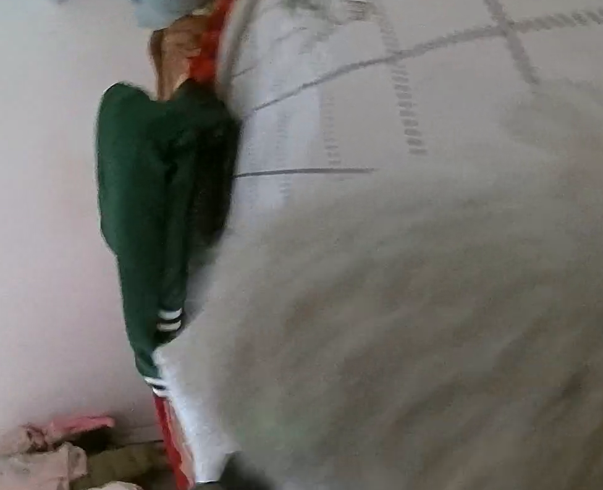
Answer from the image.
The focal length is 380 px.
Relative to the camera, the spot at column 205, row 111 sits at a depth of 32.9 cm.
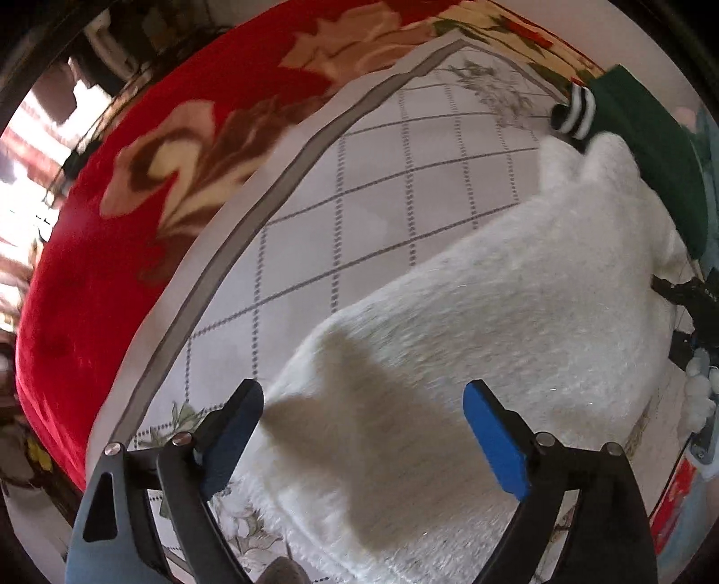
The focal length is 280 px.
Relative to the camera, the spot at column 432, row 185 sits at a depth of 22.4 cm.
